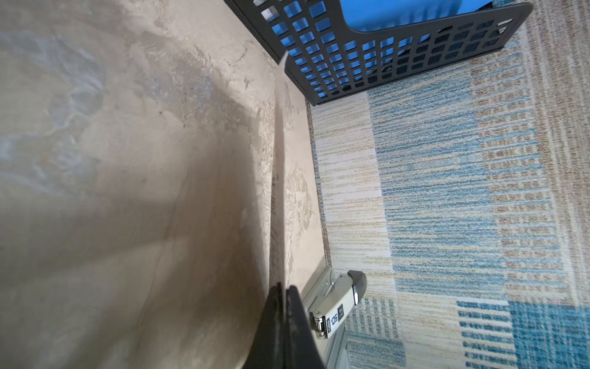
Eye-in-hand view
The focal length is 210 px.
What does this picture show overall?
A tilted view over a pale, worn-looking surface and a striped blue and beige rug, with a dark lattice basket at the top, a pale stapler-like object lower down and dark gripper tips at the bottom edge.
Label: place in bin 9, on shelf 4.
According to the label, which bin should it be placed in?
It should be placed in bin 9.
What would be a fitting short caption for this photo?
Stapler-like object and basket near a woven rug
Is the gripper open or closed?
It looks closed
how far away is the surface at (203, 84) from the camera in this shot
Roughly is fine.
It's roughly 149 mm from the lens.
